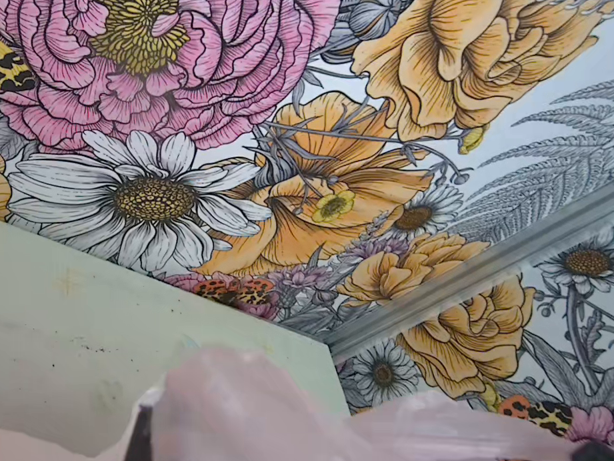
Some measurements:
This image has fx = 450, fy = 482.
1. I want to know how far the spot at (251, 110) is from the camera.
19.3 in
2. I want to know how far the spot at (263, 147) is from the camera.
21.3 in
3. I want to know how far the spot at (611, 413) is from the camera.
31.0 in
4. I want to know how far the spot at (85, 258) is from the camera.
22.0 in
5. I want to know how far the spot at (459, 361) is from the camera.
35.6 in
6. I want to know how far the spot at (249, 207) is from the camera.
24.2 in
